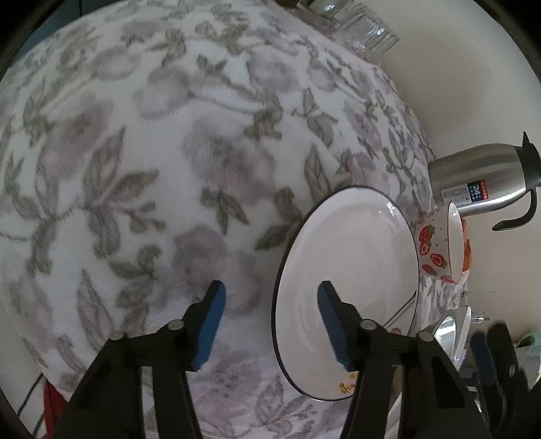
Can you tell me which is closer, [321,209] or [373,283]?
[321,209]

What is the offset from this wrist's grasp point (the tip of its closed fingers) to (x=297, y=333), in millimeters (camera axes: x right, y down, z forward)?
(21, 41, 12)

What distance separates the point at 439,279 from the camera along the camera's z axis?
20.1 cm

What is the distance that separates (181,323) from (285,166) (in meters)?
0.128

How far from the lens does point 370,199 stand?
16.0 cm

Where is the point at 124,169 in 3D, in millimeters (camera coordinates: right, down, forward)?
(-92, -40, 104)

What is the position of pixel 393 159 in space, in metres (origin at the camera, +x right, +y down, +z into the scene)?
(0.168, -0.098, 0.234)

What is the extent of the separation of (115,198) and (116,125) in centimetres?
5.5

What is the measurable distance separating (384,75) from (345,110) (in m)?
0.278

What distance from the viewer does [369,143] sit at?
0.694 feet

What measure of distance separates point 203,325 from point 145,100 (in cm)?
15.5

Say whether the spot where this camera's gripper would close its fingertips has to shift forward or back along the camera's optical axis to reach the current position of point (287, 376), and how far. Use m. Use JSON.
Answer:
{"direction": "back", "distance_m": 0.025}

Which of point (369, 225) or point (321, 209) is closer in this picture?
point (321, 209)

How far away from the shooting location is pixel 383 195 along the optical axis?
0.164 m

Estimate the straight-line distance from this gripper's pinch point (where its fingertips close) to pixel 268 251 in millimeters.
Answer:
24

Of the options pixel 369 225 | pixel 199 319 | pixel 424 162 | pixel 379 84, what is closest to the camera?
pixel 199 319

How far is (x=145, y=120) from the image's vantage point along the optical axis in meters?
0.111

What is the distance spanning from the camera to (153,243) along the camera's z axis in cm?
10.9

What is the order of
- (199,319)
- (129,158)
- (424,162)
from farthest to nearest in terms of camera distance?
(424,162)
(129,158)
(199,319)

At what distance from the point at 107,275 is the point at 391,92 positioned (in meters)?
0.503

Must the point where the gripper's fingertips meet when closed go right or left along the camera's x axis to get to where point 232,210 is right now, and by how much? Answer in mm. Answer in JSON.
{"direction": "left", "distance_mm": 24}

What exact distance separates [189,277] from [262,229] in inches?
2.28

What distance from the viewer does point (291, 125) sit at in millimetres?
161

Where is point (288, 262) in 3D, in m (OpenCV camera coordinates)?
(0.011, 0.017, 0.115)

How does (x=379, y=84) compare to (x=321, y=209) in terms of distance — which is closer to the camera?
(x=321, y=209)

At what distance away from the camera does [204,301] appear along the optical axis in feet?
0.303

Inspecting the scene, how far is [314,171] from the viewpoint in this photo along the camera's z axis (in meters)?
0.165
